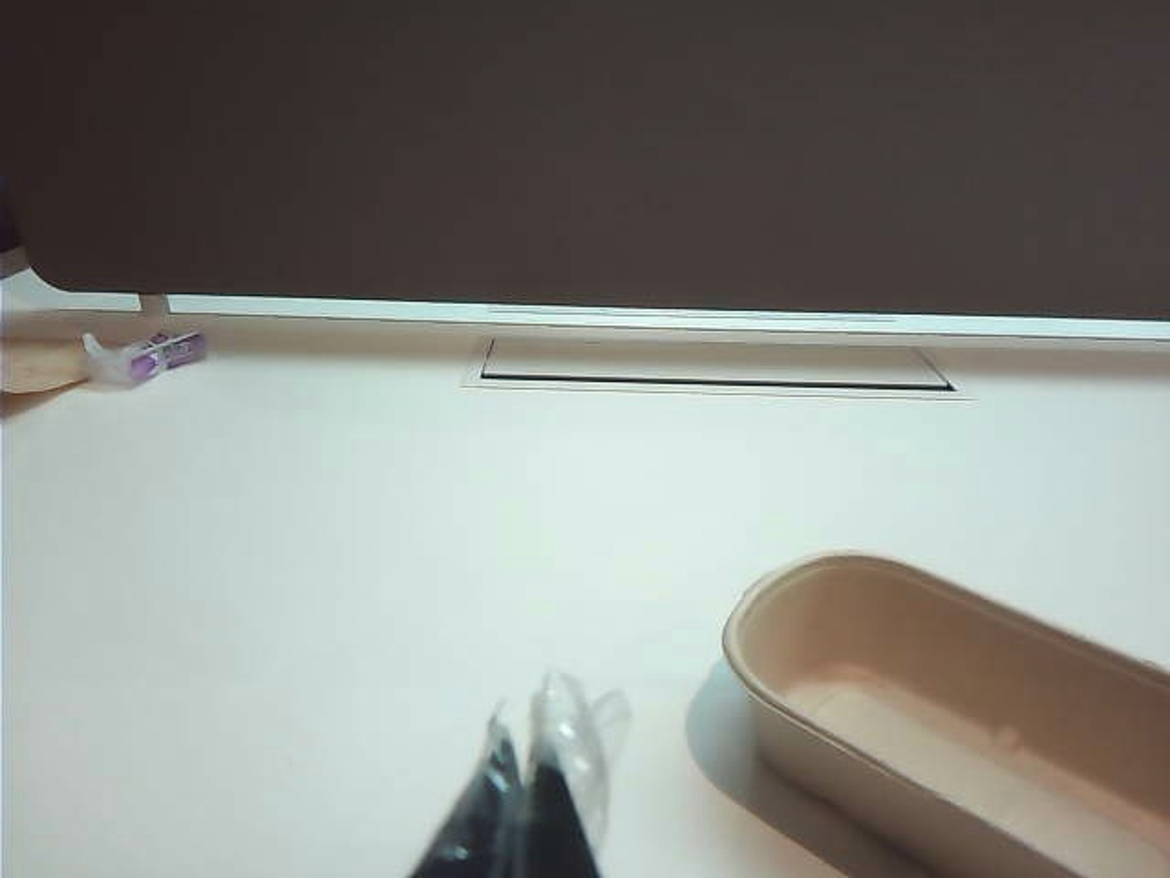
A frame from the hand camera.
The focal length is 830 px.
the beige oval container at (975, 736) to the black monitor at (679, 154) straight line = 0.51 m
